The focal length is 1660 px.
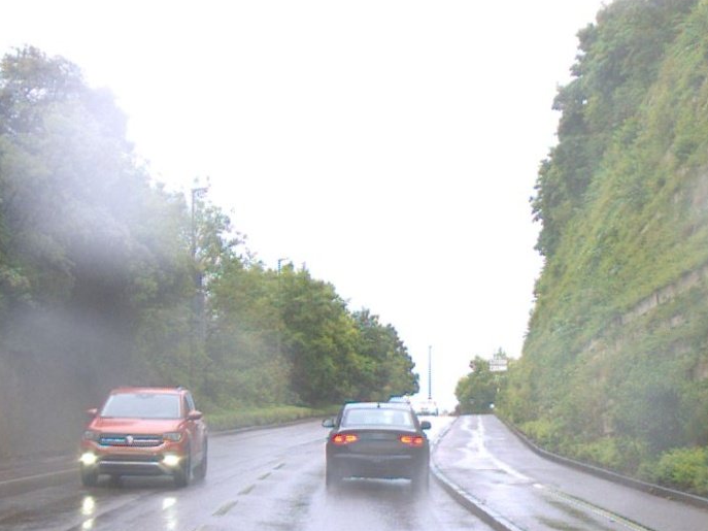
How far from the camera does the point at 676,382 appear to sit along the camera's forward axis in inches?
1022

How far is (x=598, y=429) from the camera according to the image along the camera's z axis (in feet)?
110

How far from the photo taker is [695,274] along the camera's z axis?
99.3 ft

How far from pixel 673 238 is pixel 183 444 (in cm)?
1214

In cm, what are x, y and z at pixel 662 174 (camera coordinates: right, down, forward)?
(772, -217, 4178)

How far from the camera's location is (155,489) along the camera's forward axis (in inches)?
1057

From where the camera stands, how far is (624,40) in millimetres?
75328

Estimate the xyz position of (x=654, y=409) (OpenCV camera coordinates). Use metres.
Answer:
(4.74, 2.17, 26.07)

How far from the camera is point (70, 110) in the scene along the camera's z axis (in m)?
37.1

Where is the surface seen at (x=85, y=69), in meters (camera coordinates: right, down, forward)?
(-5.96, -4.12, 37.47)

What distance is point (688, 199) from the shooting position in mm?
36337

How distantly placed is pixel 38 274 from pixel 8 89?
443 centimetres

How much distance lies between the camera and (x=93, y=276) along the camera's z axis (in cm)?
3797

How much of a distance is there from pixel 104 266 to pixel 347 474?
40.8 ft

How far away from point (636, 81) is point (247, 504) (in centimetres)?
4579

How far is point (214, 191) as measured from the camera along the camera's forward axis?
67.3 meters
